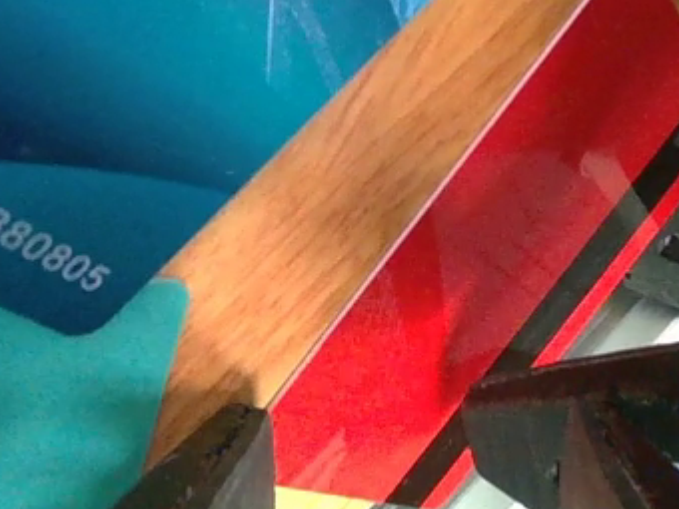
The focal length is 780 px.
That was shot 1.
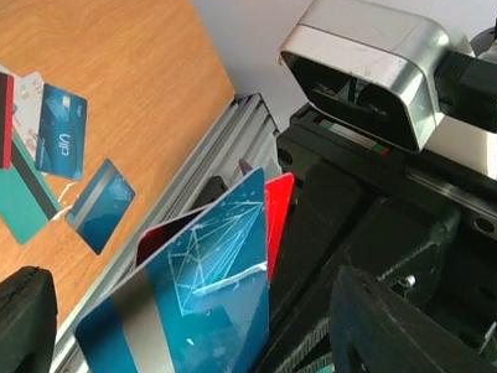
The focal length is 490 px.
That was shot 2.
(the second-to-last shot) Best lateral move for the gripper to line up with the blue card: left.
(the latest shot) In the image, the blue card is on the left.
